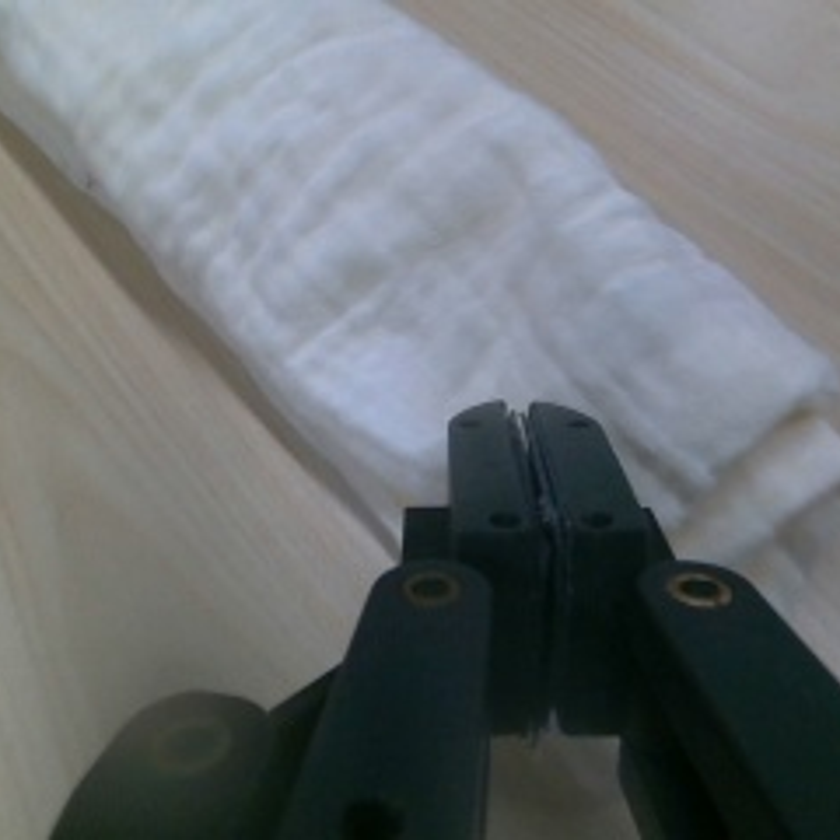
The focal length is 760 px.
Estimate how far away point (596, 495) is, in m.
0.080
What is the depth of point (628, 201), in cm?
11.8
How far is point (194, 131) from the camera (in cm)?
15.4
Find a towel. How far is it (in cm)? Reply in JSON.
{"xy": [411, 250], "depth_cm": 12.6}
